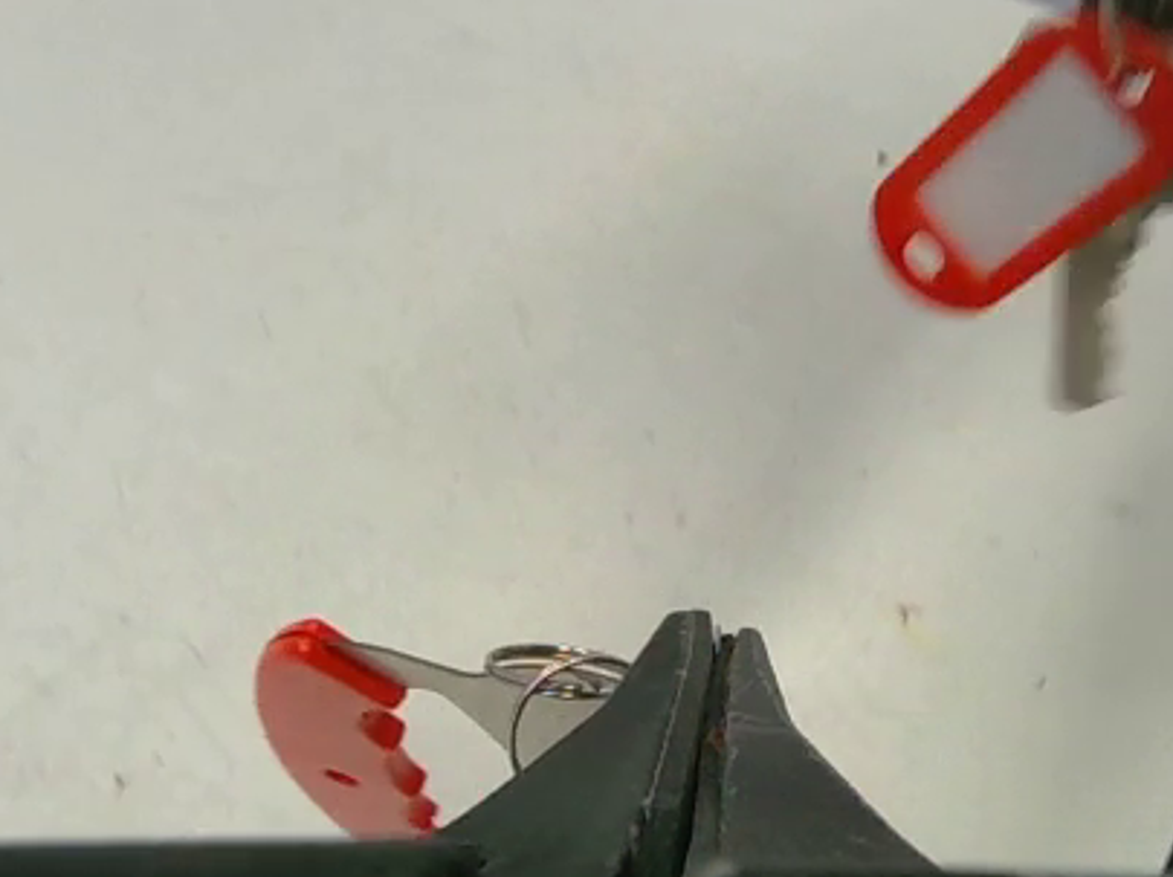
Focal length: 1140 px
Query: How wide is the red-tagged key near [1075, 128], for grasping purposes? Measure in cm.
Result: roughly 2.3 cm
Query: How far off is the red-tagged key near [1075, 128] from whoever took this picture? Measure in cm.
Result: roughly 13.2 cm
